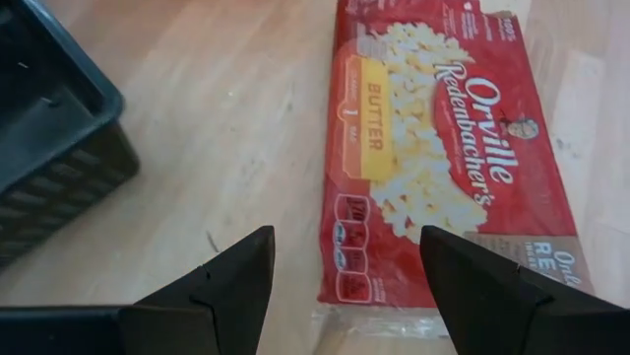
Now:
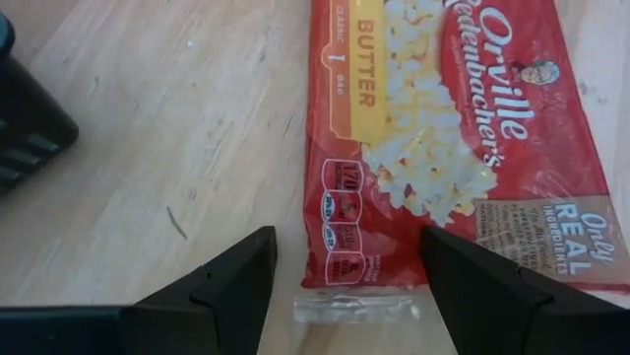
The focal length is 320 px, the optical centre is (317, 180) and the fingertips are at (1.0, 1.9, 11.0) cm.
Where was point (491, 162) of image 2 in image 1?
[482, 200]
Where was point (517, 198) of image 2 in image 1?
[503, 233]
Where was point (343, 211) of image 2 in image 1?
[352, 238]
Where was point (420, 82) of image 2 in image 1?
[420, 133]
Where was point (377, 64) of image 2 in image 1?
[384, 116]
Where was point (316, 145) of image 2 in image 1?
[332, 182]
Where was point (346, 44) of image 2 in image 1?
[359, 102]
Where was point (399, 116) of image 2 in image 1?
[404, 158]
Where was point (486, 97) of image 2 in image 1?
[478, 146]
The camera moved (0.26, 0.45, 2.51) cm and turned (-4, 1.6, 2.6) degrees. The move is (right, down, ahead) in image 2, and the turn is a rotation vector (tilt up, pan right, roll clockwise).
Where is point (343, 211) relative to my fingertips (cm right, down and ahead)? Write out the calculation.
Match in image 1: (352, 238)
Lens distortion: small
With the camera's turn undone = (352, 238) rotated by (4, -1.6, -2.6) degrees = (345, 214)
Parallax in y = 214 - 211 = 3 px, too small to triangulate
Depth ≈ 10.7 cm
Right of the camera = (x - centre x) · depth / focal length = (343 - 317) · 10.7 / 320 = 0.9 cm
Down from the camera = (y - centre y) · depth / focal length = (211 - 180) · 10.7 / 320 = 1.0 cm
Offset = (right, down, depth) - fingertips = (0.9, 1.0, 10.7) - (1.0, 1.9, 11.0) = (-0.1, -0.9, -0.3) cm
Between the fingers? yes
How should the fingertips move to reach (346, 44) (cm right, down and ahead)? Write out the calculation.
Match in image 1: (359, 102)
Lens distortion: small
With the camera's turn undone = (359, 102) rotated by (4, -1.6, -2.6) degrees = (347, 77)
Parallax in y = 77 - 44 = 33 px
Pixels from centre = 77 - 180 = -103 px
Depth = (focal length · move down - pixels from centre · move ahead) / parallax = (320 · 0.45 - (-103) · 2.51) / 33 = (144 - (-258.53)) / 33 = 402.53 / 33 = 12.2 cm
Right of the camera = (x - centre x) · depth / focal length = (346 - 317) · 12.2 / 320 = 1.1 cm
Down from the camera = (y - centre y) · depth / focal length = (44 - 180) · 12.2 / 320 = -5.2 cm
Offset = (right, down, depth) - fingertips = (1.1, -5.2, 12.2) - (1.0, 1.9, 11.0) = (0.1, -7.1, 1.2) cm
Between the fingers? no
